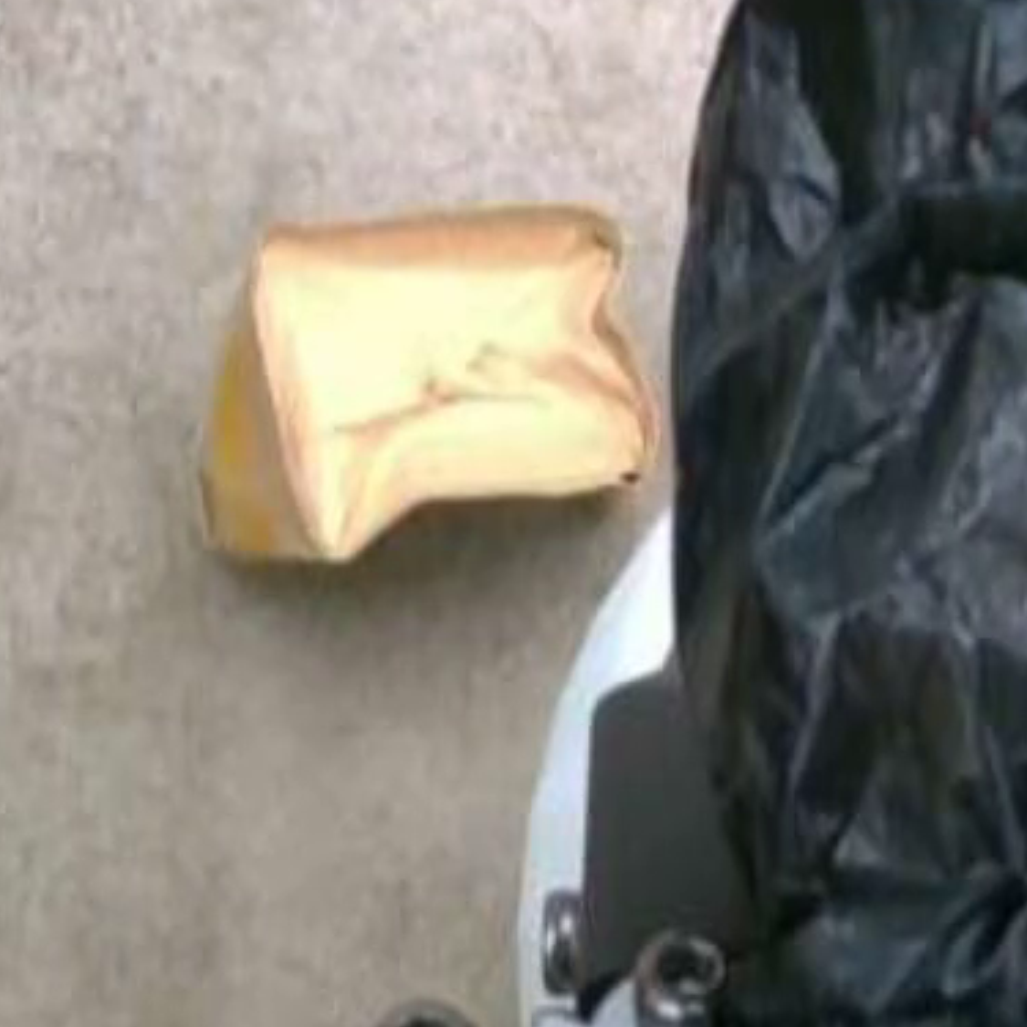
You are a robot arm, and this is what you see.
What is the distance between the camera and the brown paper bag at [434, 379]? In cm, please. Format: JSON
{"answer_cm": 46.6}
